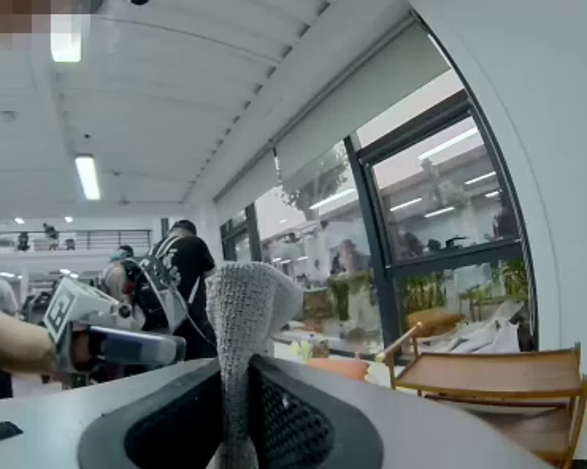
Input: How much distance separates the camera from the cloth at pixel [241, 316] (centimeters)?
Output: approximately 9.6 cm
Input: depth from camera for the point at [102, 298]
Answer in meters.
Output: approximately 0.228 m
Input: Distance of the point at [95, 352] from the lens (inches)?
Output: approximately 7.0 in
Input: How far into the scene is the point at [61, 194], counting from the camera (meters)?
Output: approximately 2.409 m
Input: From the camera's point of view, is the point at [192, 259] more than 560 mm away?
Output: yes
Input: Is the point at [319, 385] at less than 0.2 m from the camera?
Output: yes
